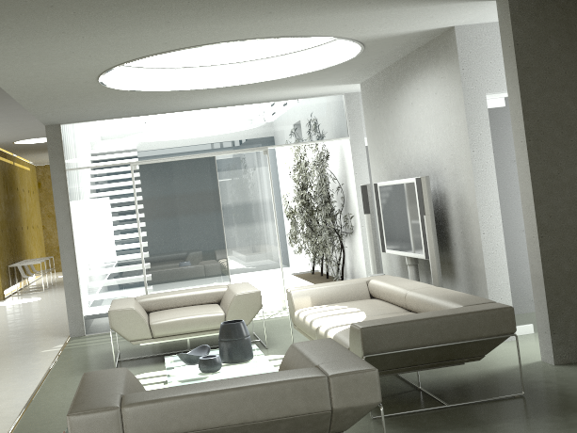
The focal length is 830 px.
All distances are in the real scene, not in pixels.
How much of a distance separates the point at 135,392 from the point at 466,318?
217cm

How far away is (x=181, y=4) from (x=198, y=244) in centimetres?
584

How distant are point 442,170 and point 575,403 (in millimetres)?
3119

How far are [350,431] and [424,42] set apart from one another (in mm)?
4086

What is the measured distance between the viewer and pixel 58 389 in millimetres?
7270

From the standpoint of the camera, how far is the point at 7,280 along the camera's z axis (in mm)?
17870

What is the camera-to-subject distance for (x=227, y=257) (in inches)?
423

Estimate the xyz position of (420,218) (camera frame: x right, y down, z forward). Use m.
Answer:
(1.23, 0.02, 7.94)

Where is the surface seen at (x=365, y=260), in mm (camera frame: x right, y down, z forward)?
(1011, 573, 11095)

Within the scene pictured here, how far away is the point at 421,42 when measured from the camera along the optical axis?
7772mm

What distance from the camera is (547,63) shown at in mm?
6142

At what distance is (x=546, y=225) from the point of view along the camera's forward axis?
242 inches

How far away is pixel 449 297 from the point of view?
19.7 feet

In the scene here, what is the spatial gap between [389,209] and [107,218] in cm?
373

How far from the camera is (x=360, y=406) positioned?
4012 millimetres

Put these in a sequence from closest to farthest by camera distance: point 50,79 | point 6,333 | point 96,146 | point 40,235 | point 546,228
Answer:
point 546,228 < point 50,79 < point 96,146 < point 6,333 < point 40,235

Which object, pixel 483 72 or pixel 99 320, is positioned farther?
pixel 99 320

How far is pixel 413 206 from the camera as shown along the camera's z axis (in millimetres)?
8091

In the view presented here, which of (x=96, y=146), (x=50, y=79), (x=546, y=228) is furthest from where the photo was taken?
(x=96, y=146)

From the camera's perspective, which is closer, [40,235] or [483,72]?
[483,72]

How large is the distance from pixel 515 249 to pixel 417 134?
5.41 ft

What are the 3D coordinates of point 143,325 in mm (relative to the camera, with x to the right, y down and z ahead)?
(-1377, 1032, 7893)

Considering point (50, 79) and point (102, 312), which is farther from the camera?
point (102, 312)
